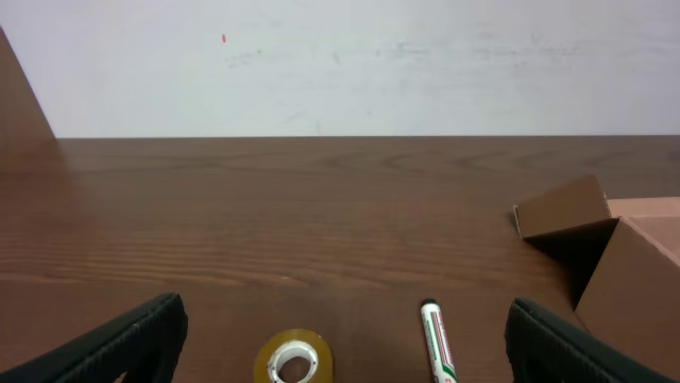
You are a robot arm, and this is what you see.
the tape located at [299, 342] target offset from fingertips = 3.2 centimeters to the left; 13.7 centimeters down; 10.7 centimeters forward
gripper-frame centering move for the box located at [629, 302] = 18.8 centimeters to the right; 9.1 centimeters down
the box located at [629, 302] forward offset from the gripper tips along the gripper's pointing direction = 9.9 centimeters
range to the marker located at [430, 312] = 27.5 centimeters
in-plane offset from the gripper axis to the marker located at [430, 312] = 7.0 centimeters to the right; 13.5 centimeters down
